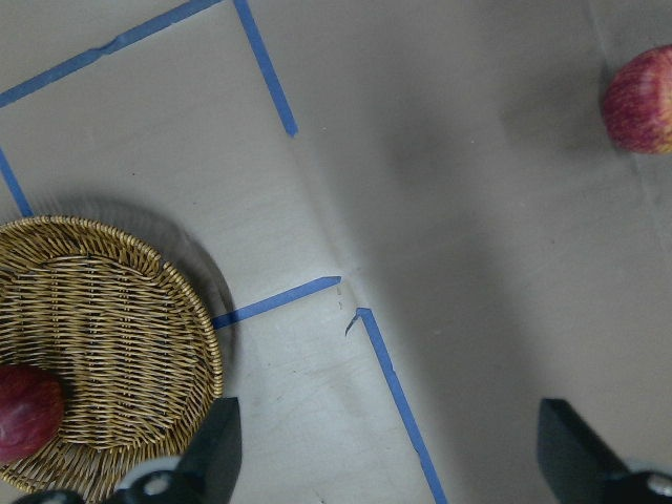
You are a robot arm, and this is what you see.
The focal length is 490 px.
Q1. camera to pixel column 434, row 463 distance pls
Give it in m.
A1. 0.426m

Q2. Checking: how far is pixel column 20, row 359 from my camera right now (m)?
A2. 0.428m

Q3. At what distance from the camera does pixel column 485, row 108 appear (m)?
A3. 0.372m

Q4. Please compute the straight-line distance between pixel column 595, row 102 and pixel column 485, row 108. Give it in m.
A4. 0.081m

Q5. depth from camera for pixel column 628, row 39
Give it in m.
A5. 0.356m

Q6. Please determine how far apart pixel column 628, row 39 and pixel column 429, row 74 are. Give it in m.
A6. 0.145m

